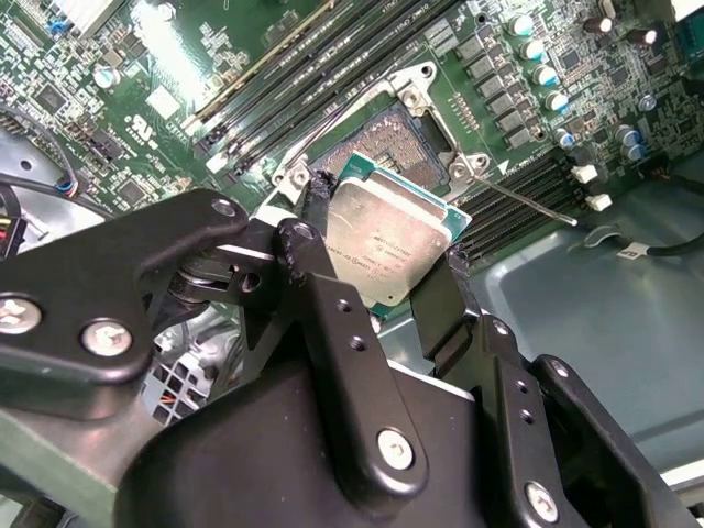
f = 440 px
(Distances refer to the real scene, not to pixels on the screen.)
Pixel x=356, y=306 to pixel x=348, y=102, how far? Reply in plain English.
The distance separating pixel x=356, y=306 and pixel x=348, y=102 is roughly 6.0 inches.
Pixel x=94, y=330 to pixel x=50, y=276, how far? Reply in plain English.
The distance separating pixel x=94, y=330 and pixel x=50, y=276 is roughly 0.5 inches.
Pixel x=394, y=113 to pixel x=189, y=194, how far? Reply in plain English.
The distance separating pixel x=394, y=113 and pixel x=189, y=194 is roughly 5.7 inches.
Depth estimate for pixel x=50, y=276, please. Reply in plain English.
From the viewpoint of this photo, pixel x=50, y=276 is 2.6 inches away.
What is the distance between the camera and pixel x=94, y=330? Reply in plain English.
Pixel x=94, y=330 appears at a camera distance of 2.4 inches.
is the camera less than 5 inches away from pixel x=348, y=102
No
